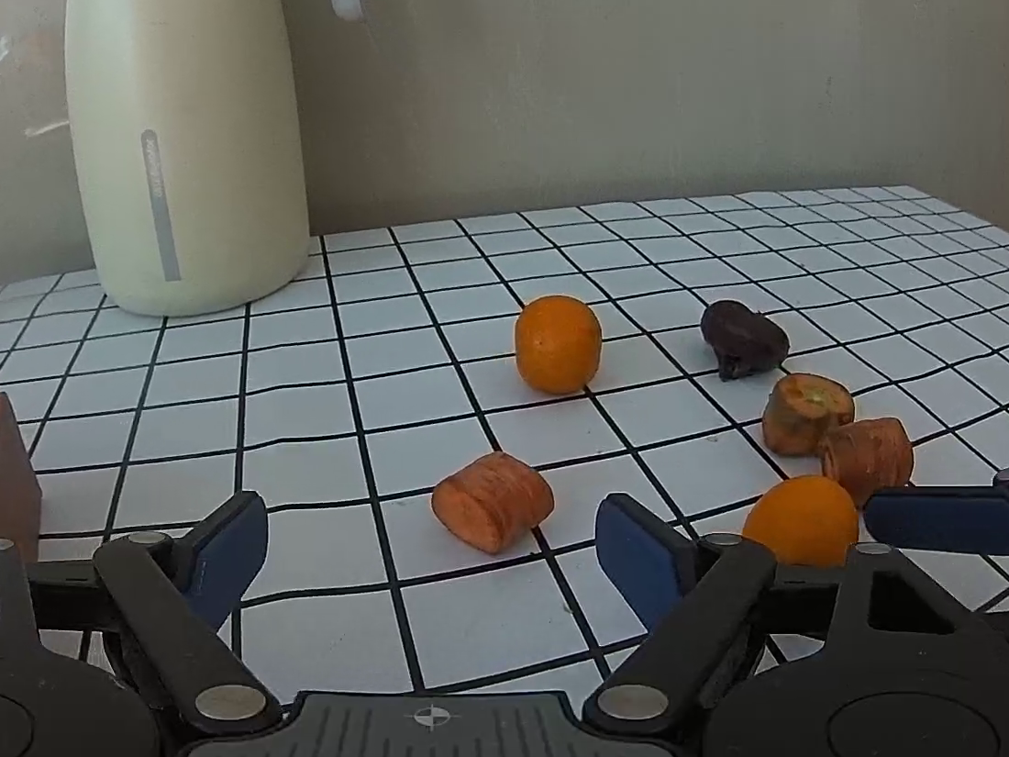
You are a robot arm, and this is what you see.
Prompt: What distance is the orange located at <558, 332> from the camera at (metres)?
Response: Roughly 0.262m from the viewpoint.

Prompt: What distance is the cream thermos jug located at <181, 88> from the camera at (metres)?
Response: Roughly 0.309m from the viewpoint.

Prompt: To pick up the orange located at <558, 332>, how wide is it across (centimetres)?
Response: Close to 3.4cm.

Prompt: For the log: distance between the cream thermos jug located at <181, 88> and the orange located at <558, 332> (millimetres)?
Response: It's about 217mm.

